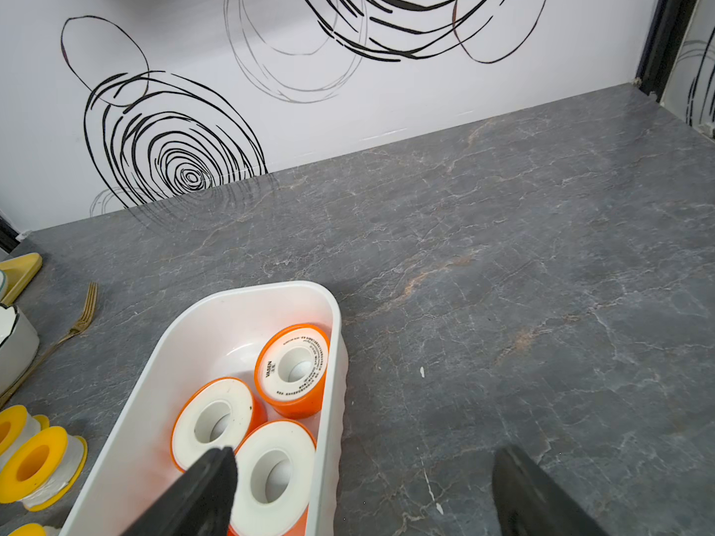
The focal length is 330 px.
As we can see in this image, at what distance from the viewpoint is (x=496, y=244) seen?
1.128 feet

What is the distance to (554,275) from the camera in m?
0.30

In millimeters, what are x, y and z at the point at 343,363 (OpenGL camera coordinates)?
(-11, -69, -256)

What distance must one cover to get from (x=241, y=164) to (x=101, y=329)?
329mm

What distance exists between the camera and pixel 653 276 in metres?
0.27

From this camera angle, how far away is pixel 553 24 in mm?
461

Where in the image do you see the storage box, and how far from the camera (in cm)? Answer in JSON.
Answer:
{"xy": [185, 348], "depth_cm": 30.1}

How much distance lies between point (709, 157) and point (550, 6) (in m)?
0.27

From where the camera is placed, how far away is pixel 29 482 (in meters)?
0.28

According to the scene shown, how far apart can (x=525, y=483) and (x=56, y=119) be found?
795 mm

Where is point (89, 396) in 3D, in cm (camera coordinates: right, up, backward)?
(-28.5, -12.8, -35.8)

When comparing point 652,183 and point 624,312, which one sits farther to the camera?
point 652,183

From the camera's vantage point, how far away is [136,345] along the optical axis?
0.39 m

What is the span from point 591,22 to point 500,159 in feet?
0.75

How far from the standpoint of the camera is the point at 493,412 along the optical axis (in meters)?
0.24

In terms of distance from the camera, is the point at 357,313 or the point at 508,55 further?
the point at 508,55

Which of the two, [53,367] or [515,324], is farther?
[53,367]

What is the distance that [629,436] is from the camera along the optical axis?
209 millimetres
